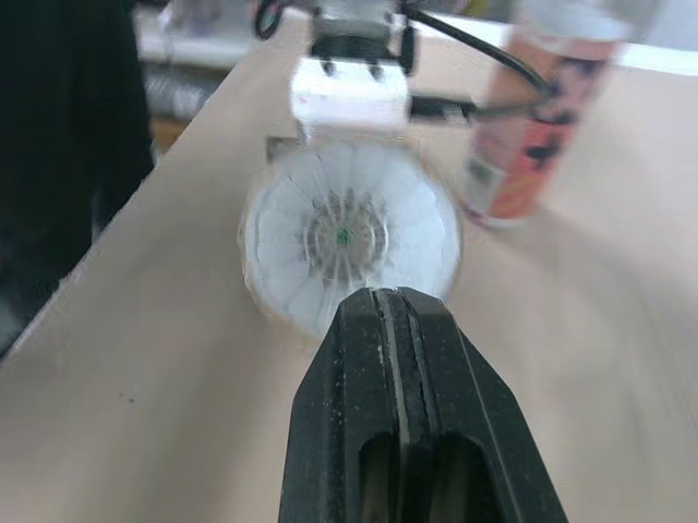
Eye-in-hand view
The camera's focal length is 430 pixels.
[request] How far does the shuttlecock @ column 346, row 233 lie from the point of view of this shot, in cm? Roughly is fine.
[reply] 17 cm
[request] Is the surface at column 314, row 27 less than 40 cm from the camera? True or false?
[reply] True
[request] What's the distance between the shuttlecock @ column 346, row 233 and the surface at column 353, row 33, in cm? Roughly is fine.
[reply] 13 cm
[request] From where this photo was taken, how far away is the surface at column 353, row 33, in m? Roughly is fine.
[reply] 0.24 m
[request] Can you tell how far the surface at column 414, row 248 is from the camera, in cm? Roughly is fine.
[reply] 17 cm
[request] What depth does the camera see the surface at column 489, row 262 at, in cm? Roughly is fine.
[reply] 30 cm
